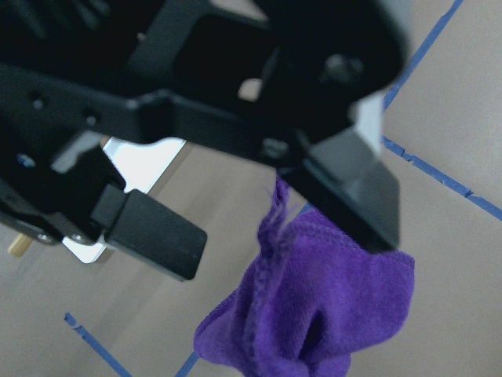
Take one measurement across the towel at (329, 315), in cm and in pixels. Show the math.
Real size ≈ 7.2 cm
Opposite edges: (246, 271), (378, 342)
Size in pixels = √((378 − 246)² + (342 − 271)²) = 150 px
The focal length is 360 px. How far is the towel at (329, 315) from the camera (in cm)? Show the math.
Distance = focal length × real size ÷ size in pixels = 360 × 7.2 ÷ 150 = 17.3 cm
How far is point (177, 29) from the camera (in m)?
0.084
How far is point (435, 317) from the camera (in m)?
0.376
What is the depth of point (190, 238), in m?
0.178
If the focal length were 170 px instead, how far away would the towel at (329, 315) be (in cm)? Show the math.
Distance = focal length × real size ÷ size in pixels = 170 × 7.2 ÷ 150 = 8.2 cm
